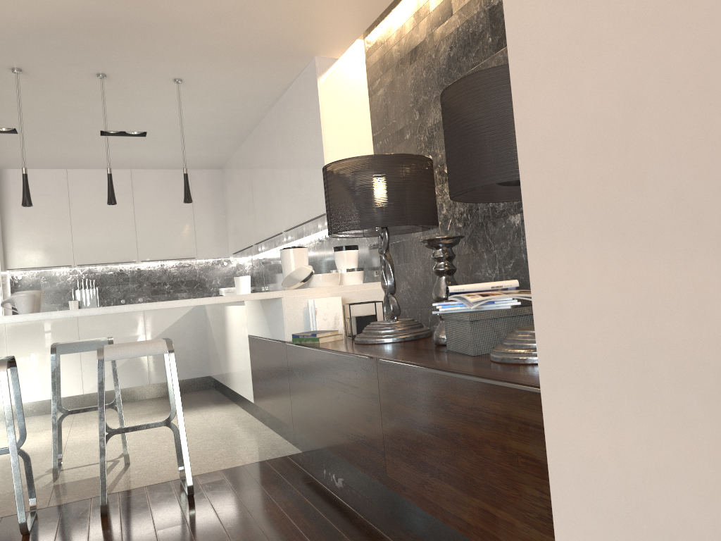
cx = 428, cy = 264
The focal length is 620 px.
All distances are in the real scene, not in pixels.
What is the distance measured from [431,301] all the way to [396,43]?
5.18ft

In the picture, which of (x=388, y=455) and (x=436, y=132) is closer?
(x=388, y=455)

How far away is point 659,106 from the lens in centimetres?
90

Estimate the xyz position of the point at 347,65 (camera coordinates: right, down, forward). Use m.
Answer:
(-0.54, -1.32, 4.13)

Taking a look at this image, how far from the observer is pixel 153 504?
10.1 feet

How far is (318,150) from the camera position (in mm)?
4106

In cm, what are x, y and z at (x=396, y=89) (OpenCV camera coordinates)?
(-19, -107, 380)

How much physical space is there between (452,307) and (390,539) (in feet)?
3.04

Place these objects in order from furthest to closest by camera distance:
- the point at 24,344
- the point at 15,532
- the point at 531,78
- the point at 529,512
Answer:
the point at 24,344
the point at 15,532
the point at 529,512
the point at 531,78

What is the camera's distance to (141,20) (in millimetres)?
3306

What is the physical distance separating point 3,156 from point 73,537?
4502 mm

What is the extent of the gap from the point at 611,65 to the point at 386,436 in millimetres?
1893

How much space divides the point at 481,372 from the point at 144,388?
5717mm

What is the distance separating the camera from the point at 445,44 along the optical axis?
10.7 feet

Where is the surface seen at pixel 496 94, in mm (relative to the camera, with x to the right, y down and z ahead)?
(210, -523, 1904)

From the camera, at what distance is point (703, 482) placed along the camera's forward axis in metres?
0.88

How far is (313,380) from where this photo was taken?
3355 millimetres

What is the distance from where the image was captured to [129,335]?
6.49m

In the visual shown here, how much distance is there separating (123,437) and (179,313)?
3013mm

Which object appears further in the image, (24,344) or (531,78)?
(24,344)

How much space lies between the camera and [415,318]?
3.79 meters

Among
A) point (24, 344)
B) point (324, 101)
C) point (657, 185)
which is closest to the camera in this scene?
point (657, 185)

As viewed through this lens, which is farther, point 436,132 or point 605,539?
point 436,132
